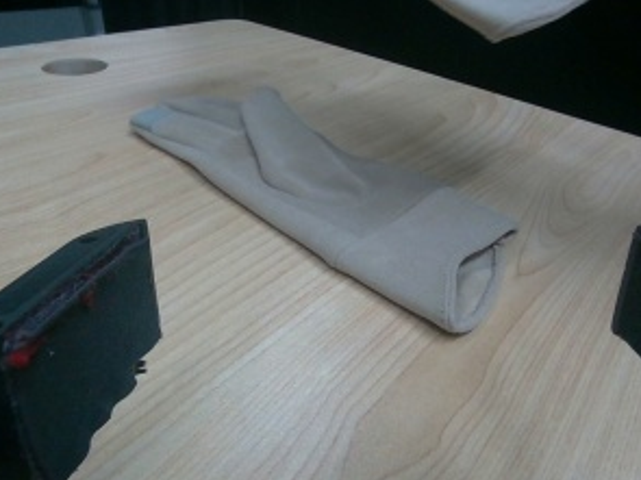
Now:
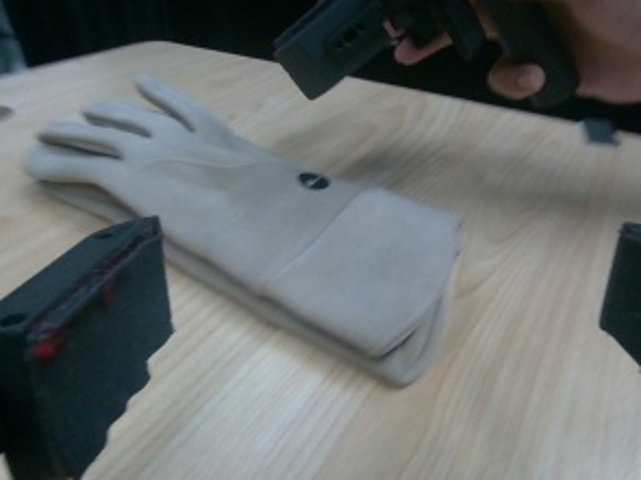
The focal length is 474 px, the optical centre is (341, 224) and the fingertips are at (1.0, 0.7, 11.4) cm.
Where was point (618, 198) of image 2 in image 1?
out of view
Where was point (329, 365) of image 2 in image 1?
[395, 312]
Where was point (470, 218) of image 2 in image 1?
[533, 209]
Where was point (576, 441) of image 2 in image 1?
[626, 417]
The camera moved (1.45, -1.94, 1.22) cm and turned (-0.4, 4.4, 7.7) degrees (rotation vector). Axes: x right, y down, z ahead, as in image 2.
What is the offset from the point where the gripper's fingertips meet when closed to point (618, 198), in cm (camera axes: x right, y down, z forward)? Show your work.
Same point in image 1: out of view, so can't triangulate
Depth ~ 27.5 cm
Right of the camera = (x - centre x) * depth / focal length = (618 - 341) * 27.5 / 474 = 16.1 cm
Down from the camera = (y - centre y) * depth / focal length = (198 - 224) * 27.5 / 474 = -1.5 cm
Offset = (right, down, depth) - fingertips = (16.1, -1.5, 27.5) - (1.0, 0.7, 11.4) = (15.1, -2.2, 16.1) cm
Between the fingers? no
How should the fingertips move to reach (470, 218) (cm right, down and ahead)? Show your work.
Same point in image 1: (533, 209)
Lens distortion: small
With the camera's turn undone = (533, 209) rotated by (0.4, -4.4, -7.7) degrees = (488, 184)
Parallax in y = 184 - 218 = -34 px
Pixels from centre = 184 - 224 = -40 px
Depth = (focal length * move down - pixels from centre * move ahead) / parallax = (474 * (-1.94) - (-40) * 1.22) / (-34) = (-919.56 - (-48.8)) / (-34) = -870.76 / (-34) = 25.6 cm
Right of the camera = (x - centre x) * depth / focal length = (470 - 341) * 25.6 / 474 = 7.0 cm
Down from the camera = (y - centre y) * depth / focal length = (218 - 224) * 25.6 / 474 = -0.3 cm
Offset = (right, down, depth) - fingertips = (7.0, -0.3, 25.6) - (1.0, 0.7, 11.4) = (6.0, -1.0, 14.2) cm
Between the fingers? no
